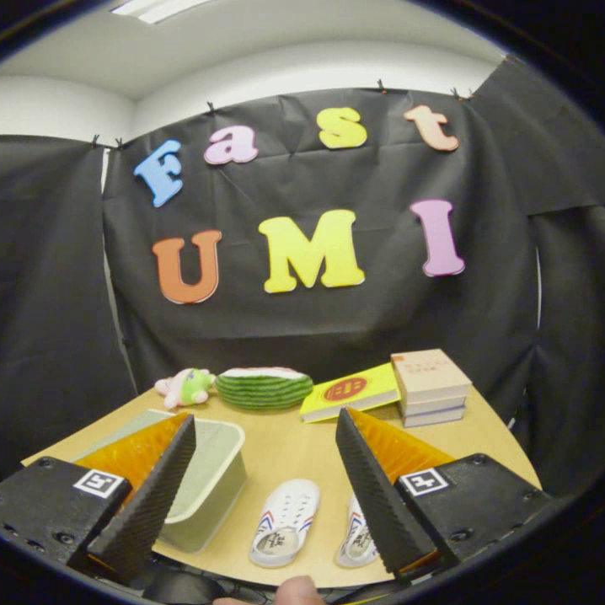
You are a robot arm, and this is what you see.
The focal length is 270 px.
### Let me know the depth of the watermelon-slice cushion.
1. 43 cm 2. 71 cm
2. 71 cm

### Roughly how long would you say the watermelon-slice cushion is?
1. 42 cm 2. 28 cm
2. 28 cm

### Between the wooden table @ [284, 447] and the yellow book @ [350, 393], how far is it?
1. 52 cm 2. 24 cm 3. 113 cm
2. 24 cm

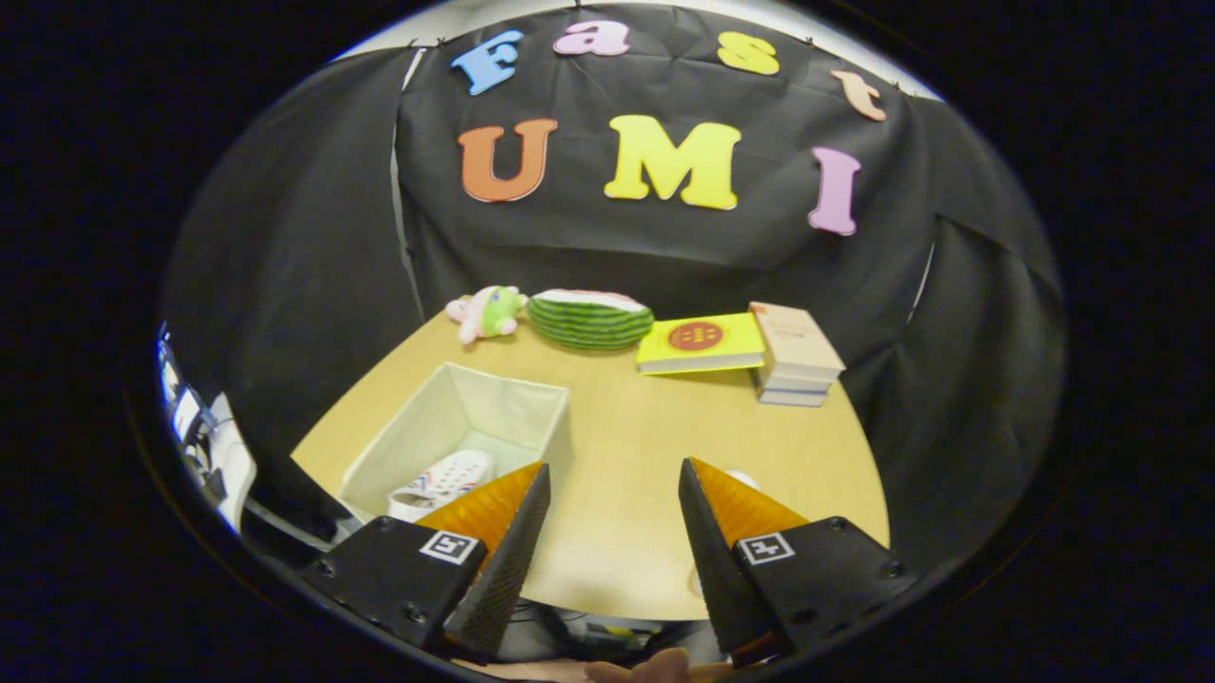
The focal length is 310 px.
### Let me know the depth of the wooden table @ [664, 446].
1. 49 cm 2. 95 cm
1. 49 cm

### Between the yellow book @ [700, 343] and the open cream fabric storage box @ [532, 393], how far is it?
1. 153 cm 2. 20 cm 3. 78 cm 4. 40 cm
4. 40 cm

